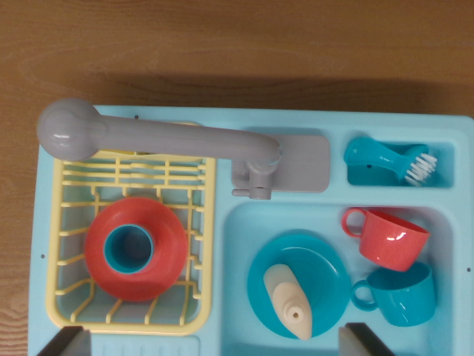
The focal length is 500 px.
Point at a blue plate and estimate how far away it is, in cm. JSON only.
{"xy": [319, 269], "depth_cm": 48.6}
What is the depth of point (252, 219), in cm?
49.8
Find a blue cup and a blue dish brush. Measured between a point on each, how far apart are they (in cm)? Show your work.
Blue cup: pixel (404, 295), depth ≈ 43.3 cm
Blue dish brush: pixel (413, 167), depth ≈ 44.9 cm
Difference across the image ≈ 11.1 cm
Depth difference = 44.9 - 43.3 = 1.6 cm
Distance = √(difference across the image² + depth difference²) = √(11.1² + 1.6²) = 11.2 cm
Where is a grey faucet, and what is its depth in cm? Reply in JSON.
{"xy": [73, 131], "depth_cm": 24.7}
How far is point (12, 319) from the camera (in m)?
0.537
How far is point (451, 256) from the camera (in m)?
0.443
